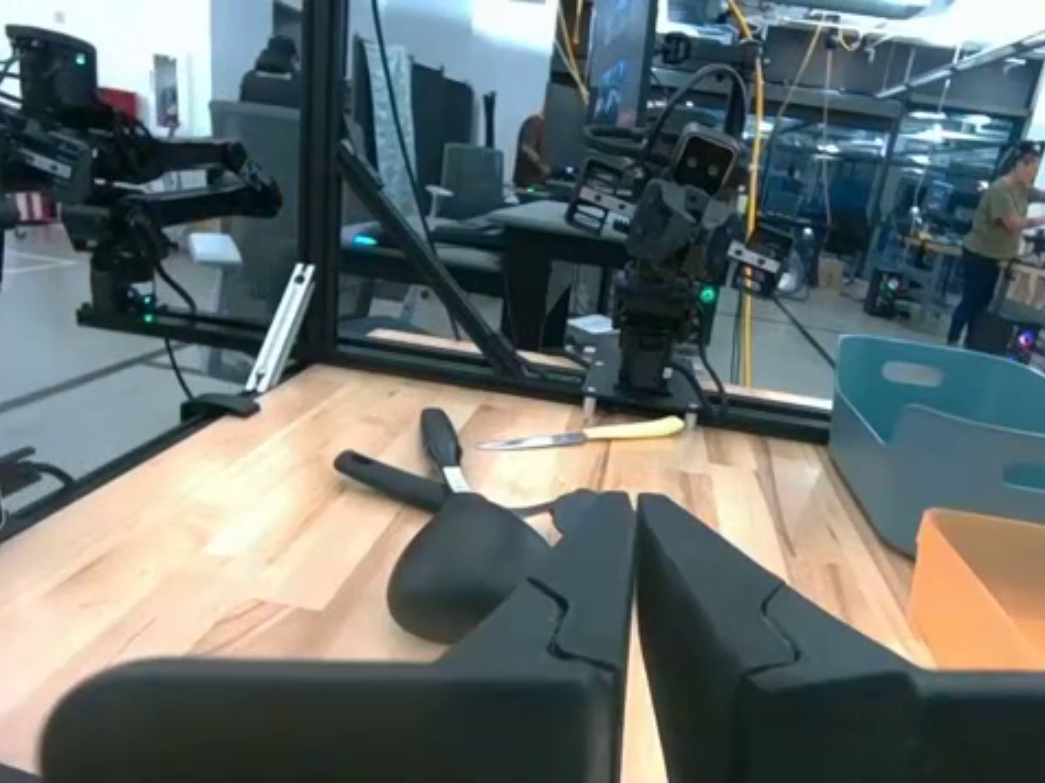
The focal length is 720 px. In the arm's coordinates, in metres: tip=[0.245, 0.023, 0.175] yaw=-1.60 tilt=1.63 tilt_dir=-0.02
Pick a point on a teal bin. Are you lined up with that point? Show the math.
Teal bin: at (964, 436)
Where the gripper would land if lowered straight down: below the image
Offset right in the image ≈ 0.265 m
Offset up in the image ≈ 0.349 m
Image right, in the arm's axes = (cos(yaw), sin(yaw)) = (cos(-1.60), sin(-1.60)) = (-0.029, -1.000)
Image up, in the arm's axes = (-sin(yaw), cos(yaw)) = (1.000, -0.029)
Move = offset right * image right + offset up * image up = 0.265 * (-0.029, -1.000) + 0.349 * (1.000, -0.029) = (0.341, -0.275) m
New position = tip + move = (0.245, 0.023) + (0.341, -0.275) = (0.586, -0.252) m
Length of the move = sqrt(0.341^2 + (-0.275)^2) = 0.438 m
Lined up (within 0.02 m)? 0.438 >= 0.02, so no
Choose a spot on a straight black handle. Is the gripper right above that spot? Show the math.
Straight black handle: at (401, 484)
Where the gripper would land if lowered straight down: below the image
Offset right in the image ≈ -0.111 m
Offset up in the image ≈ 0.368 m
Image right, in the arm's axes = (cos(yaw), sin(yaw)) = (cos(-1.60), sin(-1.60)) = (-0.029, -1.000)
Image up, in the arm's axes = (-sin(yaw), cos(yaw)) = (1.000, -0.029)
Move = offset right * image right + offset up * image up = -0.111 * (-0.029, -1.000) + 0.368 * (1.000, -0.029) = (0.371, 0.100) m
New position = tip + move = (0.245, 0.023) + (0.371, 0.100) = (0.616, 0.123) m
Length of the move = sqrt(0.371^2 + 0.100^2) = 0.384 m
Lined up (within 0.02 m)? 0.384 >= 0.02, so no
